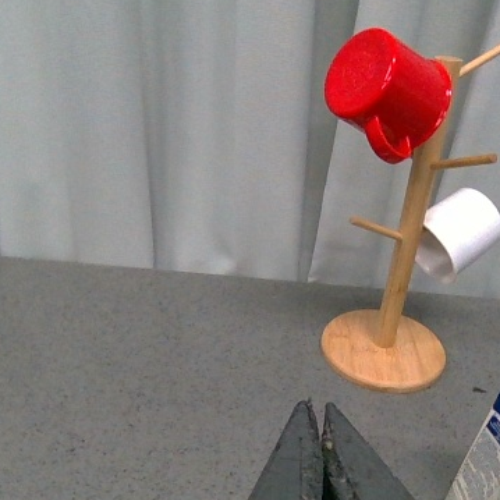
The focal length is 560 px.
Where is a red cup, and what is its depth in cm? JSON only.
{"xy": [386, 89], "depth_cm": 38.2}
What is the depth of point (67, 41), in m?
0.570
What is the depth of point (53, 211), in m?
0.679
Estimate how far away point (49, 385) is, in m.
0.517
